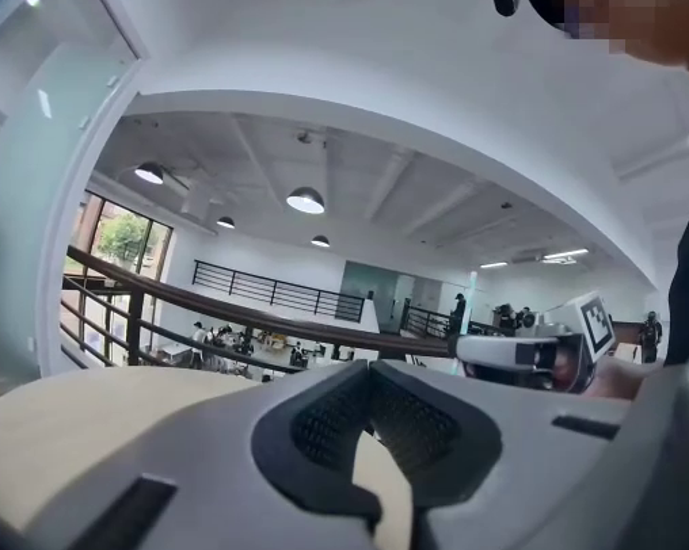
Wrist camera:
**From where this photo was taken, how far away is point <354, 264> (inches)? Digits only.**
260.7

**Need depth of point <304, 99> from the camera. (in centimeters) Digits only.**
90.8

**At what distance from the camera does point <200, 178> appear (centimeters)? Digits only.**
415.5

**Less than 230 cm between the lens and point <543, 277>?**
no

